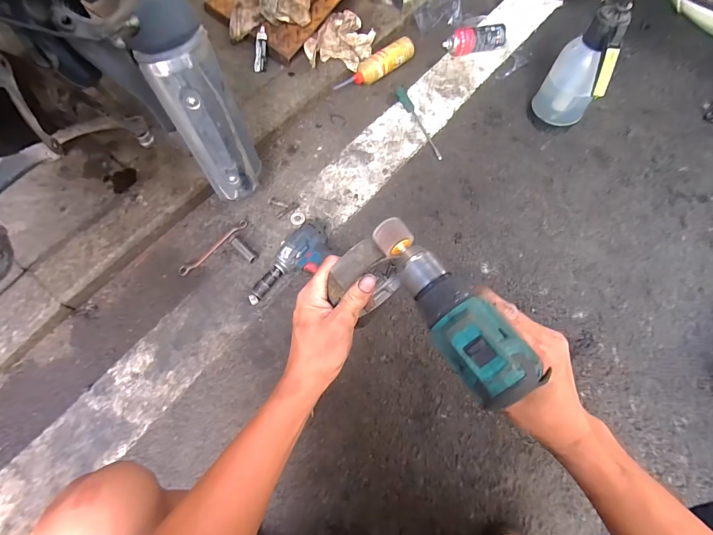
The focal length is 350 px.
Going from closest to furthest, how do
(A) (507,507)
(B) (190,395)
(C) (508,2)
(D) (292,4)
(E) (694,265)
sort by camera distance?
1. (A) (507,507)
2. (B) (190,395)
3. (E) (694,265)
4. (D) (292,4)
5. (C) (508,2)

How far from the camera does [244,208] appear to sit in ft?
2.855

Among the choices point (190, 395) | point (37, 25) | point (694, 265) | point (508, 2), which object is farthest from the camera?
point (508, 2)

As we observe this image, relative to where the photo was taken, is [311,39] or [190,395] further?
[311,39]

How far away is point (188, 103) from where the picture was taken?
0.599m

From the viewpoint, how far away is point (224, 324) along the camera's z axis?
2.458ft

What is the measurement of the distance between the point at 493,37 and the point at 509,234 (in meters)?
0.621

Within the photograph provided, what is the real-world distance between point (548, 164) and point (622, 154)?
19.4cm

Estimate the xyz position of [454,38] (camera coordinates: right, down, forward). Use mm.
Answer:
(285, -665, 1023)

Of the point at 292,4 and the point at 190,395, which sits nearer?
the point at 190,395

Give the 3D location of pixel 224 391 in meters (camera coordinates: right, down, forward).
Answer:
(-0.263, 0.248, 0.705)

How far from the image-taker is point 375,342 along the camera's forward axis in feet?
2.412

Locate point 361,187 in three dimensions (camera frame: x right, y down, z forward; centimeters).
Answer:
(1.2, -20.0, 88.5)

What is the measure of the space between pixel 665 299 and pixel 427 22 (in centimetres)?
100.6

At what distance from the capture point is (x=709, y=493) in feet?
2.028

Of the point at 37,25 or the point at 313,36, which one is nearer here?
the point at 37,25

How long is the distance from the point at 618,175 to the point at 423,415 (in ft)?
2.509

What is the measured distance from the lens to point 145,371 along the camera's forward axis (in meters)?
0.715

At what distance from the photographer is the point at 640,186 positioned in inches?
34.24

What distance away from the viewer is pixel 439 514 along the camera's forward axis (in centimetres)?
61.6

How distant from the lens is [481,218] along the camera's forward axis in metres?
0.850

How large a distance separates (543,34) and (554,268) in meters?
0.793

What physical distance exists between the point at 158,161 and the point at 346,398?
2.328ft
